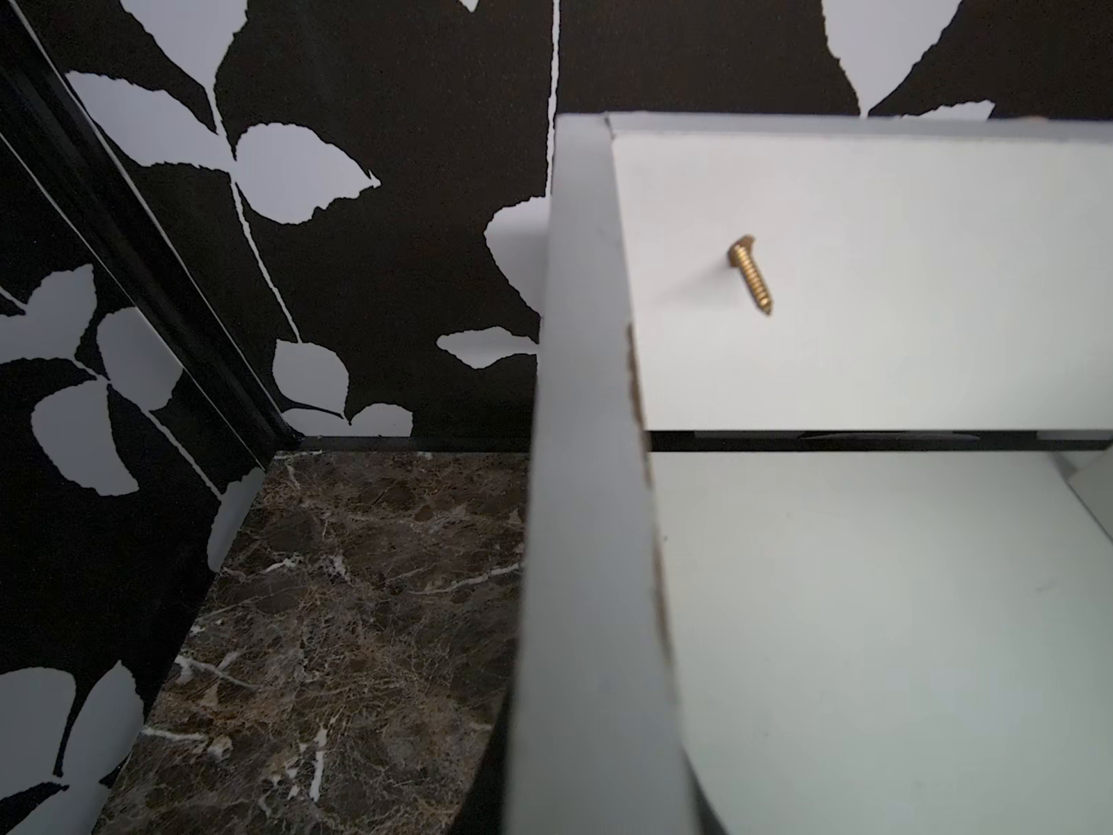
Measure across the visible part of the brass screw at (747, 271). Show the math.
Actual span ~ 1.6 cm
Edges: (738, 239), (759, 311)
Apparent span = sqrt((759 - 738)**2 + (311 - 239)**2) = 75 px
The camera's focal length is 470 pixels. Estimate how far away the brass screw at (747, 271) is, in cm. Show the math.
Distance from the camera = focal length * actual span / apparent span = 470 * 1.6 / 75 = 10.0 cm
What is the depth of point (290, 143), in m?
0.31
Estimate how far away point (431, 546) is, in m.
0.42
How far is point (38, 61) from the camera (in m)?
0.27
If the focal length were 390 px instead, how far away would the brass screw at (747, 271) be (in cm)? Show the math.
Distance from the camera = focal length * actual span / apparent span = 390 * 1.6 / 75 = 8.3 cm
